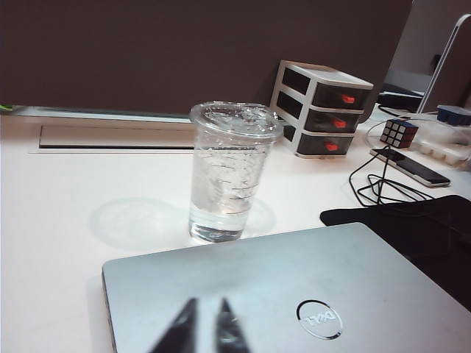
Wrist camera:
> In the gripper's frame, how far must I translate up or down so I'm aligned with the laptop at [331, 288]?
17.3 cm down
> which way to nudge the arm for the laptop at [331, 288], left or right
Right
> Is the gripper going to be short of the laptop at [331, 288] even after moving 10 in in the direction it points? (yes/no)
No
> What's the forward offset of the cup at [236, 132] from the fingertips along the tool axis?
22.4 cm
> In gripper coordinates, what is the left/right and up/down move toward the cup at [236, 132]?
0.2 cm right; 3.4 cm down
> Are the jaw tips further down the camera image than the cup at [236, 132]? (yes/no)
Yes
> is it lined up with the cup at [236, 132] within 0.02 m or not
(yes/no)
No
